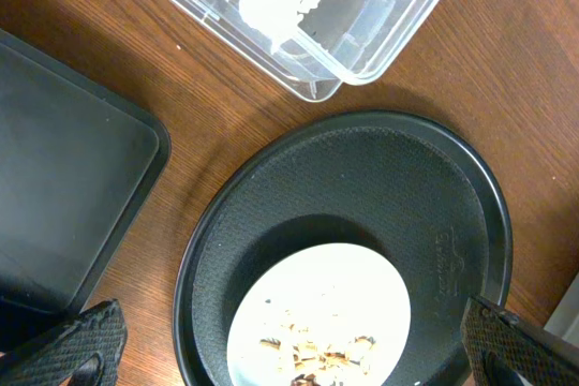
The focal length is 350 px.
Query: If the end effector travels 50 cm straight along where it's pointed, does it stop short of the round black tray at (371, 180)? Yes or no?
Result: no
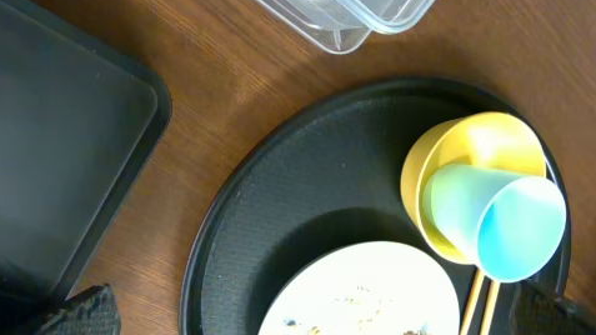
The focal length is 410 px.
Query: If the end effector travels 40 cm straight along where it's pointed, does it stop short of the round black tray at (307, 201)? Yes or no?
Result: no
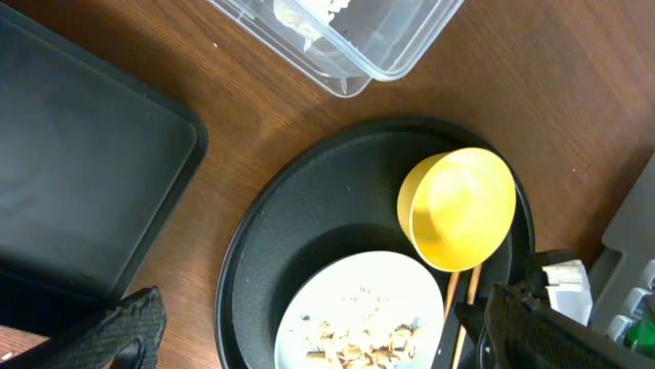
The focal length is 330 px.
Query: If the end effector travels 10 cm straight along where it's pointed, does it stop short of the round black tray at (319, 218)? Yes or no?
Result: yes
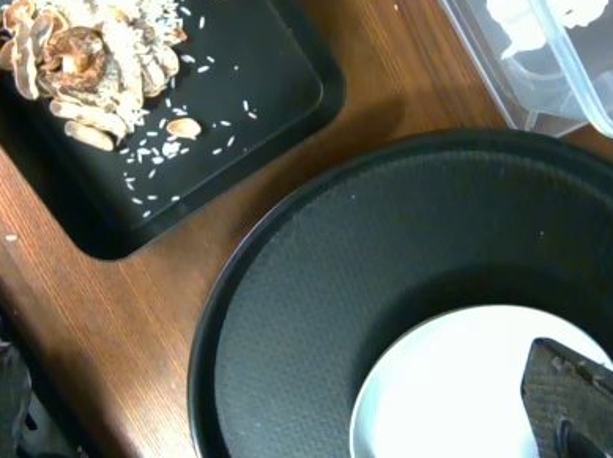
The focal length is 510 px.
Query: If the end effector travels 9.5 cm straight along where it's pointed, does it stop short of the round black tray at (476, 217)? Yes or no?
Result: yes
